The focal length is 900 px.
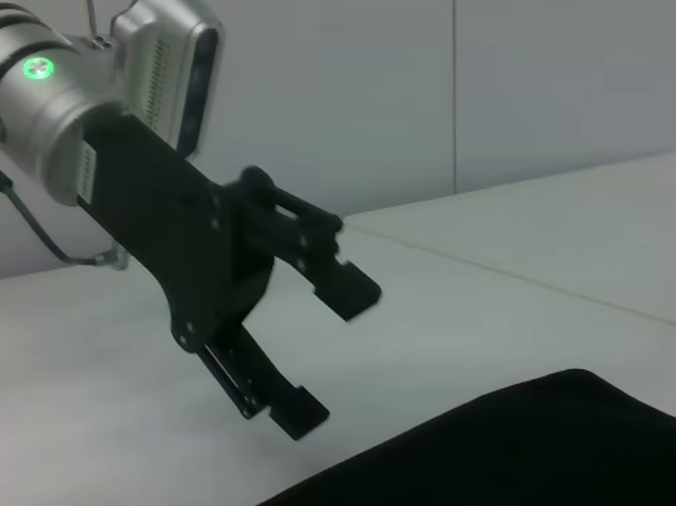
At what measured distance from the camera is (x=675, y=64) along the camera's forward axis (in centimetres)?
114.0

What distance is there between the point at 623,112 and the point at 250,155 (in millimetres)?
491

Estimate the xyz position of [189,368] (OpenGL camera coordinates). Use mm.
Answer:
(-90, -71, -549)

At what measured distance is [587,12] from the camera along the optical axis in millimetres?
1061

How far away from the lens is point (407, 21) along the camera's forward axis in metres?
0.96

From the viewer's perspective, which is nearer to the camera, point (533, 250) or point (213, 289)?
point (213, 289)

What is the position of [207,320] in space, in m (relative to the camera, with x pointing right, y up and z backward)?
(-0.052, -0.027, -0.361)

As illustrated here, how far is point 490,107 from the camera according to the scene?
1.04 m

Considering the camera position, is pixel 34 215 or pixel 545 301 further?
pixel 34 215

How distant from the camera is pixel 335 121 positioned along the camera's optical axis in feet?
3.13

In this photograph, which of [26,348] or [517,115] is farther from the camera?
[517,115]

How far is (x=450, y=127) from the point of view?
1020 mm

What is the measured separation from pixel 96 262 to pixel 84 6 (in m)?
0.23

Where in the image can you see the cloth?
[541,496]

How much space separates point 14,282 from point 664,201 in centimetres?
63.1

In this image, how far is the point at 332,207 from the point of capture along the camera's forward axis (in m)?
0.98

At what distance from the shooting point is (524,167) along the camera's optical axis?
3.549ft

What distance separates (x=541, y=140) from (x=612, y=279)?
0.43 meters
